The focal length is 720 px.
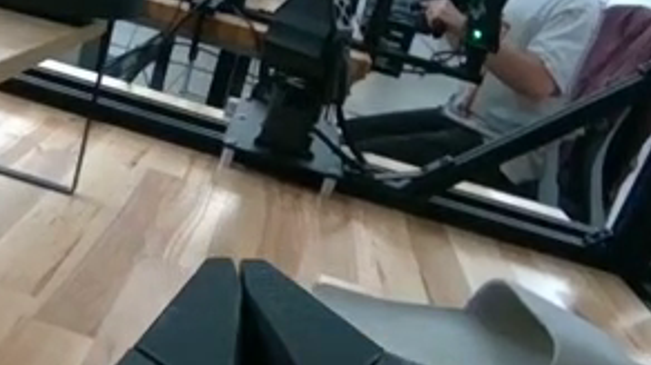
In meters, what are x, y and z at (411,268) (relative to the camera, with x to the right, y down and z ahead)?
(0.070, 0.074, 0.647)

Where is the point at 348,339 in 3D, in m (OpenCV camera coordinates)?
(0.002, 0.017, 0.079)

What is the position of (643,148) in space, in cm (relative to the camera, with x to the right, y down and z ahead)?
(31.4, -3.5, 80.2)

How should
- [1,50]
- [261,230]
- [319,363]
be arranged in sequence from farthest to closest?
[261,230] > [1,50] > [319,363]

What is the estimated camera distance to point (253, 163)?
750 mm

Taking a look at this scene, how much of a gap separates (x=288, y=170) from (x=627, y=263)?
348 mm

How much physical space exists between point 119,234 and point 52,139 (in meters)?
0.183

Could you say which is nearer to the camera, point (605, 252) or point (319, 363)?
point (319, 363)

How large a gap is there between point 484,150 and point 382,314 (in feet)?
1.100

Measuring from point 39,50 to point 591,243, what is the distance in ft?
2.015

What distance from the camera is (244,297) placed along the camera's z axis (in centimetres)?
9.0

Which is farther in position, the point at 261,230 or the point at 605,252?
the point at 605,252

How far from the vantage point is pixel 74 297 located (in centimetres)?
43.2

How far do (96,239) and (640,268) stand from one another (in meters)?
0.548

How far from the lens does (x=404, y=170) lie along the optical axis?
0.804m

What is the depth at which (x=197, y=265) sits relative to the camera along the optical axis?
0.523 m

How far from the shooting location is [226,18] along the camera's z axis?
164.0cm

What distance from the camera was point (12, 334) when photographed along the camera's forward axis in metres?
0.377

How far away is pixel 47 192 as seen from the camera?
21.57 inches

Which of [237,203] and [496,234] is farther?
[496,234]

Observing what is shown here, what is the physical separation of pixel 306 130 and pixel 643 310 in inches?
13.89

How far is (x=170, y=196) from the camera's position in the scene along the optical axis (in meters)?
0.622

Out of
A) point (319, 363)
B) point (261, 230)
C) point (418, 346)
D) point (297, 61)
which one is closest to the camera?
point (319, 363)
